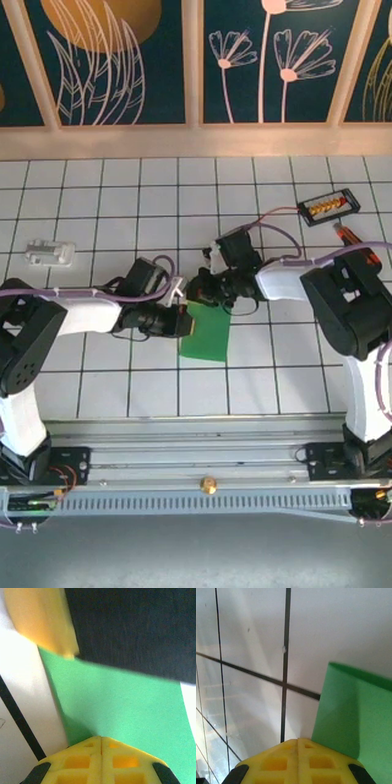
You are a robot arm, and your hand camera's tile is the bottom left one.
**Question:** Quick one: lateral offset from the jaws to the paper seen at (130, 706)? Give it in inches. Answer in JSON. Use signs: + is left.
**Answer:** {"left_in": -0.8}

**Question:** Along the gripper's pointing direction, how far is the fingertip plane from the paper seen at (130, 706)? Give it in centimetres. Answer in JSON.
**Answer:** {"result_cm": 2.1}

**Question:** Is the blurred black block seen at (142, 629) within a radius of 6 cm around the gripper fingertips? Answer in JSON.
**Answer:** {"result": false}

